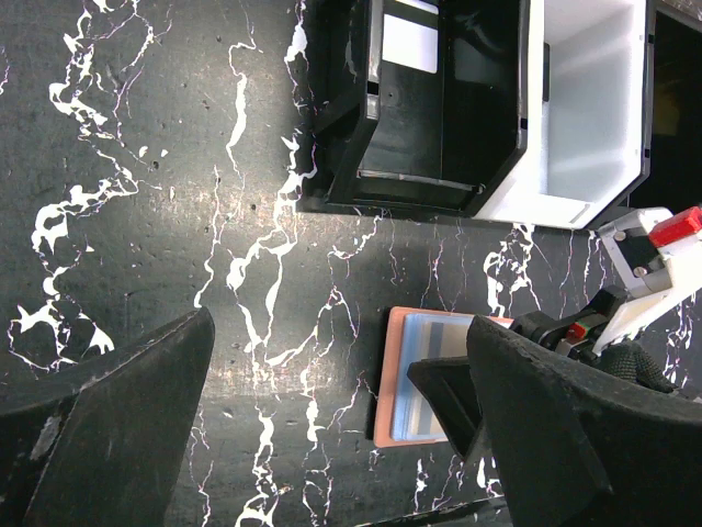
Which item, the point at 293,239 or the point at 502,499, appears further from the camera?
the point at 502,499

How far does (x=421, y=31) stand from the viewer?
0.331 meters

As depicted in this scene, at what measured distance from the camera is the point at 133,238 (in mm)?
253

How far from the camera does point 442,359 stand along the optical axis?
0.931 feet

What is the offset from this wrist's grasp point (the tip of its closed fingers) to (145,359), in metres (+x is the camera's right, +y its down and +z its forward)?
(-0.044, 0.003, -0.050)

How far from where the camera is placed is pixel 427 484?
1.131 ft

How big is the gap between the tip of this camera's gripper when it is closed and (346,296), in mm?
163

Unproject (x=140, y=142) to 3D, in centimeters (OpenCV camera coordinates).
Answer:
(-12.0, -7.4, 25.4)

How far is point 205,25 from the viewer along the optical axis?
0.881 ft

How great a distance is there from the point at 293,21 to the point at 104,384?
0.931ft

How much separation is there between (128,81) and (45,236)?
101 millimetres

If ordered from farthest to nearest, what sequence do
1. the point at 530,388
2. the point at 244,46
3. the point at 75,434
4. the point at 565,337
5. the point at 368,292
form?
the point at 368,292 > the point at 244,46 > the point at 565,337 > the point at 530,388 > the point at 75,434

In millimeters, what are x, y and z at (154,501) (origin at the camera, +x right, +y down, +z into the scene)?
(-47, 58, 105)

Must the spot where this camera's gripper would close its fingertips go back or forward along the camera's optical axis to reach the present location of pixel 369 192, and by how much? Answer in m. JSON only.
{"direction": "forward", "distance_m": 0.128}

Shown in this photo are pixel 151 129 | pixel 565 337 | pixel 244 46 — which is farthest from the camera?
pixel 244 46

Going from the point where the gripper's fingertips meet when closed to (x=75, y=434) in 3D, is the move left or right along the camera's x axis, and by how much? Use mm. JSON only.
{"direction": "left", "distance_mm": 45}

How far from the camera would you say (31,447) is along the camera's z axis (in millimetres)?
64

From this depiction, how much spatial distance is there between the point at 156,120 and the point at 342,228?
0.454 feet

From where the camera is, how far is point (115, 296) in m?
0.250

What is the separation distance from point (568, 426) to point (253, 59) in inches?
11.02

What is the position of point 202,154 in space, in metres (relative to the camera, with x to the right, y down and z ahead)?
(-0.088, -0.070, 0.269)

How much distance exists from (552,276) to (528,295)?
3.6cm

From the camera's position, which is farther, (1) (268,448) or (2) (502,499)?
(2) (502,499)

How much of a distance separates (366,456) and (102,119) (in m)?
0.286

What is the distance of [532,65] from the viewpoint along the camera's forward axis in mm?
280

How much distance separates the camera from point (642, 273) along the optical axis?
0.207 meters

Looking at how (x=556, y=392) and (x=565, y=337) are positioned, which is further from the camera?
(x=565, y=337)
